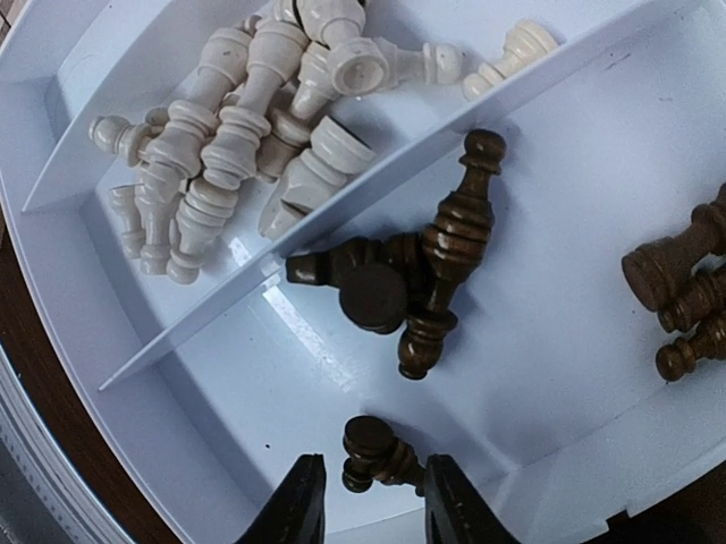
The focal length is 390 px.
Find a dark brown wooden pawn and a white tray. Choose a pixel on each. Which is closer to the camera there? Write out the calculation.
Dark brown wooden pawn: at (455, 243), depth ≈ 8.9 cm
White tray: at (238, 373), depth ≈ 13.0 cm
Depths: 8.9 < 13.0
Answer: dark brown wooden pawn
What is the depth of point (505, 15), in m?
0.090
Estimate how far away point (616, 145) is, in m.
0.089
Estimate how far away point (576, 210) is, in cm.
9.5
